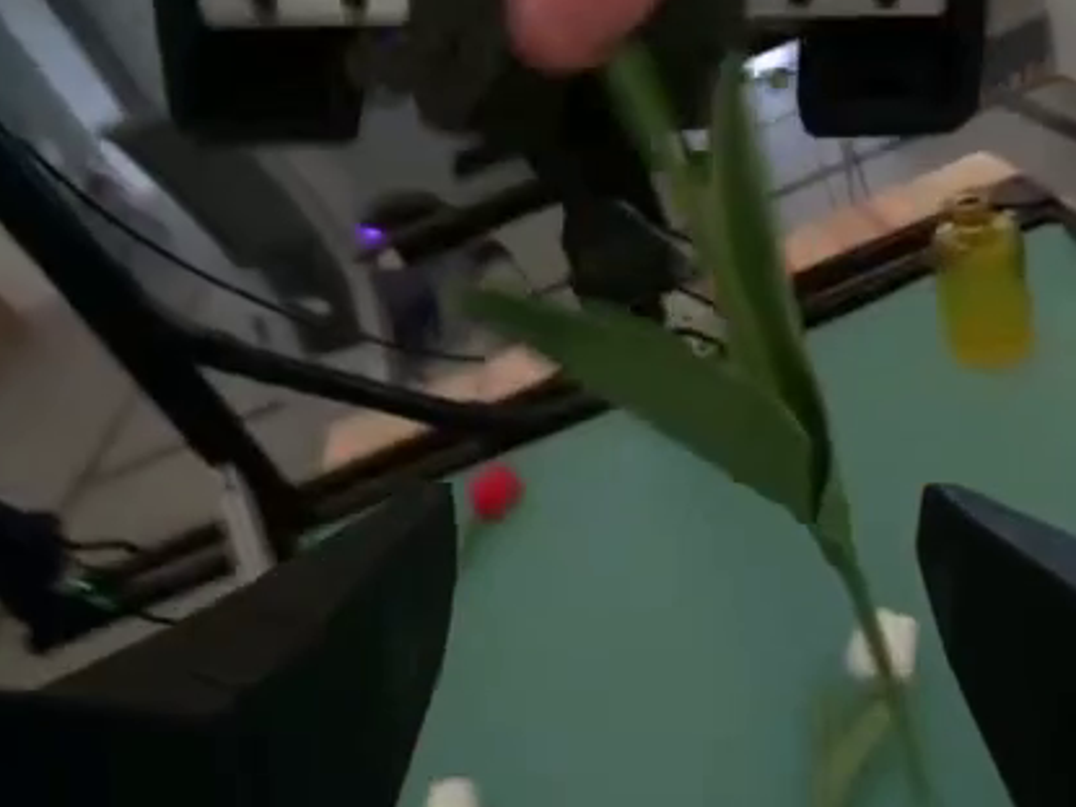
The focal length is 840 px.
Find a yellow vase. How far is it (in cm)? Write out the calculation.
Pixel: (981, 284)
Endpoints: (968, 197), (995, 368)
Size in the image = sqrt((995 - 968)^2 + (368 - 197)^2) = 173 px
Real size: about 12.7 cm
Distance from the camera = focal length * real size / size in the image = 840 * 12.7 / 173 = 61.7 cm
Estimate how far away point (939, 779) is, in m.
0.409
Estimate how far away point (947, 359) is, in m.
0.640
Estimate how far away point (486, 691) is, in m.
0.553
